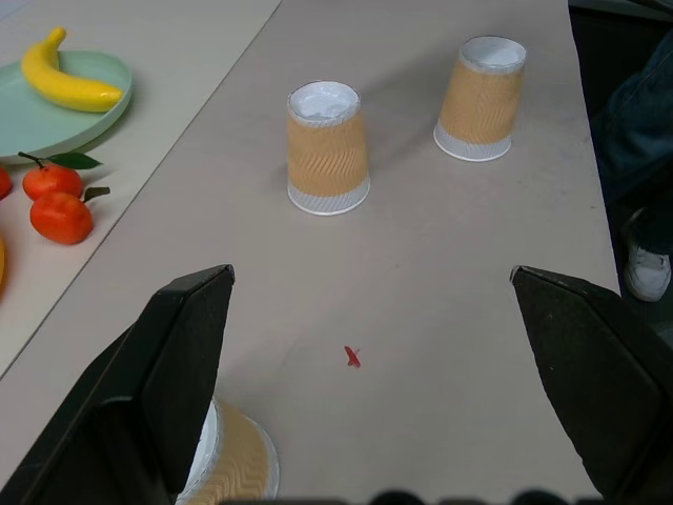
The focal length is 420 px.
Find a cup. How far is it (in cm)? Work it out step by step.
Pixel: (475, 125)
Opposite edges: (466, 160), (497, 37)
Apparent size = √((497 − 466)² + (160 − 37)²) = 127 px
Real size ≈ 10.2 cm
Distance = focal length × real size / apparent size = 420 × 10.2 / 127 = 33.7 cm
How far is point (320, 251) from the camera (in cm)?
31.7
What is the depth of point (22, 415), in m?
0.254
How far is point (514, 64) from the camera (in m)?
0.319
